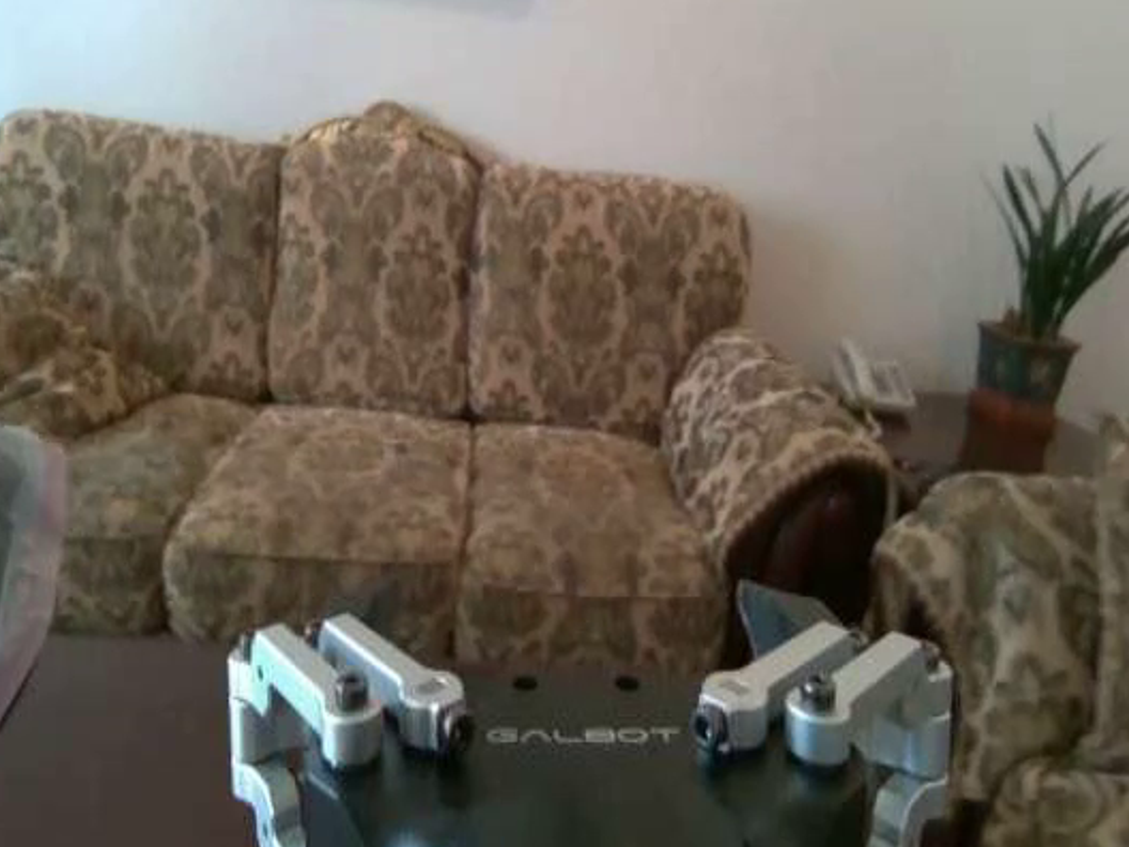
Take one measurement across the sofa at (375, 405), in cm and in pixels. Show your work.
Real size ≈ 114.2 cm
Opposite edges: (360, 602), (400, 107)
Size in the image = √((400 − 360)² + (602 − 107)²) = 497 px
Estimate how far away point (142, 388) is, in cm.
174.2
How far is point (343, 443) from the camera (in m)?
1.65
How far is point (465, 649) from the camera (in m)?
1.34
